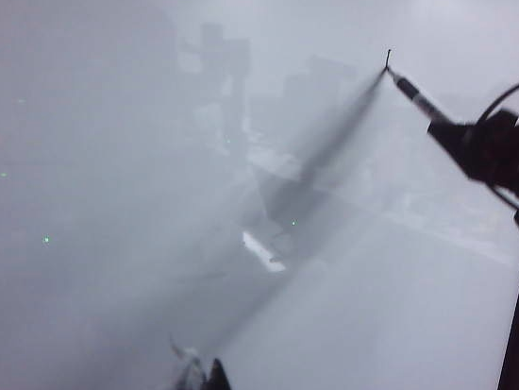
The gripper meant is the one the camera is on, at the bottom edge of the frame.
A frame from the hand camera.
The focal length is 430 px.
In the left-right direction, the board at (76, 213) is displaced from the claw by 142 millimeters to the left.
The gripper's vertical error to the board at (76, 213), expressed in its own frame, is 112 millimeters down.
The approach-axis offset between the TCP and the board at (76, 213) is 261 millimeters.
